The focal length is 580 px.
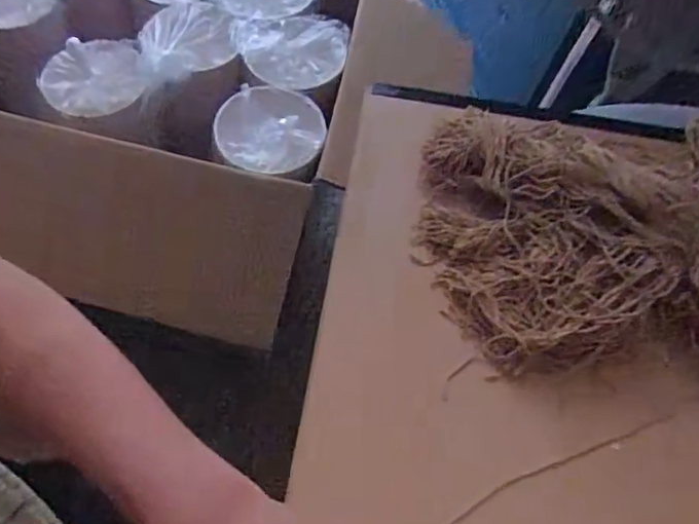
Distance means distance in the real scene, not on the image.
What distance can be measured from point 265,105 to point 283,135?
6.1 centimetres

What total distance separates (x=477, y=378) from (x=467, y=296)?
68mm

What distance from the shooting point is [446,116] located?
0.601 metres

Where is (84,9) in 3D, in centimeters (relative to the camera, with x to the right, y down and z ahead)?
(-44.3, -42.3, 88.9)

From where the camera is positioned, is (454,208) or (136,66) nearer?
(454,208)

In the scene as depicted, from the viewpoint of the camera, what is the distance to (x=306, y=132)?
84.3 cm

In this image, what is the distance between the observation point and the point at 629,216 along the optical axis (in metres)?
0.505

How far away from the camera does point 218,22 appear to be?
36.59 inches

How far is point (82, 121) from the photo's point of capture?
2.582 feet

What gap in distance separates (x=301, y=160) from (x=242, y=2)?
0.364 metres

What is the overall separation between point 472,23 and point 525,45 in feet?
0.481

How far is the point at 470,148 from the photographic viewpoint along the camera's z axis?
561 millimetres

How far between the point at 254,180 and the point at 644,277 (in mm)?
487

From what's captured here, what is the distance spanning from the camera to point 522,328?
490 mm

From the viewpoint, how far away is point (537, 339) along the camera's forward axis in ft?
1.581

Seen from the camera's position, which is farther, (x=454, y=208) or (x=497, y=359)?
(x=454, y=208)

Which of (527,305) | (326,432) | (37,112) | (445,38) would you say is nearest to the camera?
(326,432)

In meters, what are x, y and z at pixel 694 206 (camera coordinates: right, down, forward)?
(0.268, -0.047, 0.500)

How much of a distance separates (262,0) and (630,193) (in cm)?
73.8

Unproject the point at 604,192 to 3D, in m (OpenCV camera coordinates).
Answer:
(0.208, -0.060, 0.514)

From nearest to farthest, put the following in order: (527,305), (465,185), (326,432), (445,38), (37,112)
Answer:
(326,432), (527,305), (465,185), (37,112), (445,38)

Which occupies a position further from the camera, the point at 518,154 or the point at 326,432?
the point at 518,154

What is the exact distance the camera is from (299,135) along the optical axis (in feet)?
2.753
